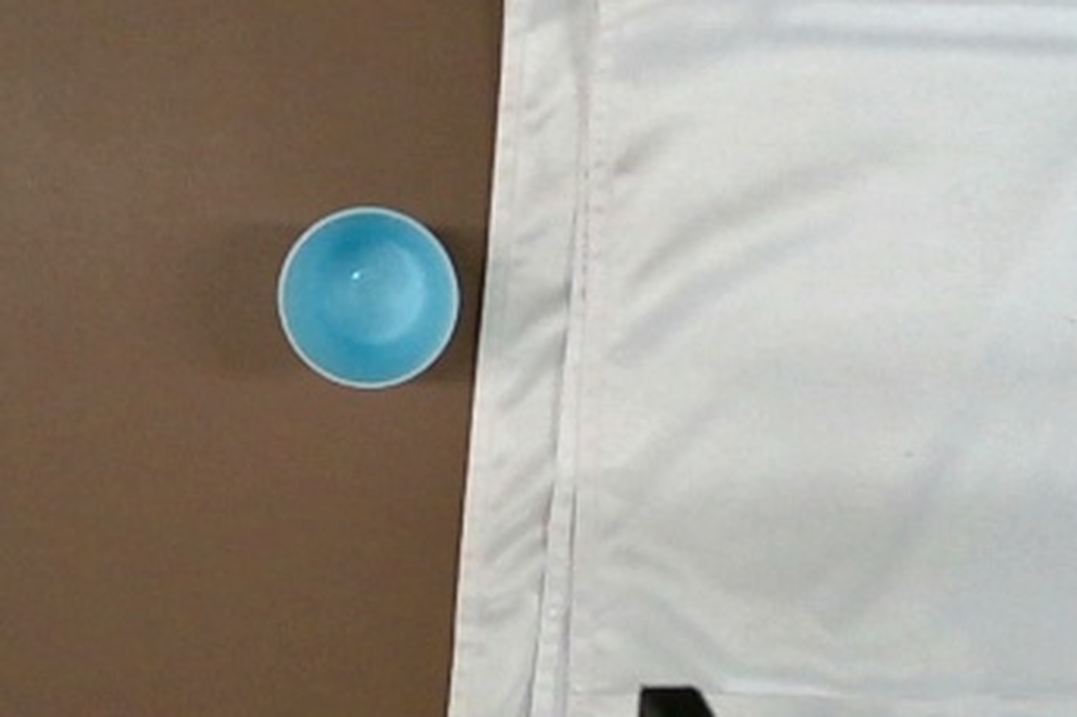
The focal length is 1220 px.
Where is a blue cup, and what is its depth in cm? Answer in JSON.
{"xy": [367, 283], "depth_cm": 59.0}
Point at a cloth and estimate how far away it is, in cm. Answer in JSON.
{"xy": [918, 364], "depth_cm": 58.9}
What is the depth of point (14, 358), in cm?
60.6
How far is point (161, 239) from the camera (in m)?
0.604
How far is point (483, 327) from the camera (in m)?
0.597
